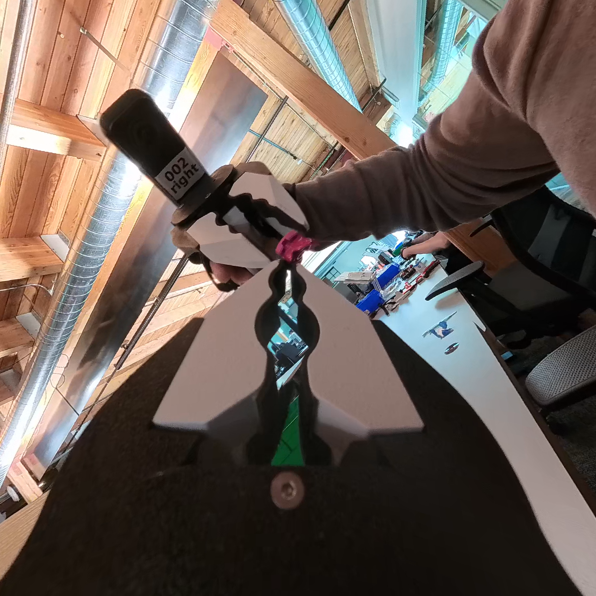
The pink assembly at [292, 246] — depth? No need to be exact. Tell me briefly. The pink assembly at [292, 246] lies at roughly 14 centimeters from the camera.
Estimate the true distance between pixel [569, 436] and the pink assembly at [292, 246]. No need to be exact. Tell me briefly. The real-world distance between pixel [569, 436] and the pink assembly at [292, 246] is approximately 151 centimeters.
How far do you reckon pixel [144, 257] is from pixel [578, 277]? No need to be exact. Tell me briefly. A straight line from pixel [144, 257] to pixel [578, 277] would be 303 centimeters long.
how far away is pixel [372, 381] from pixel [463, 61]
No need to be exact. Tell me briefly. The real-world distance between pixel [463, 61] and pixel [372, 381] is approximately 654 centimeters.
How far does the camera sit from pixel [144, 257]? No need to be exact. Tell me briefly. The distance from the camera to pixel [144, 257] is 273 centimeters.
Find the distance between pixel [578, 277] and the camera. No need to be exact. Tell me briefly. Measured from the camera, pixel [578, 277] is 97 centimeters away.
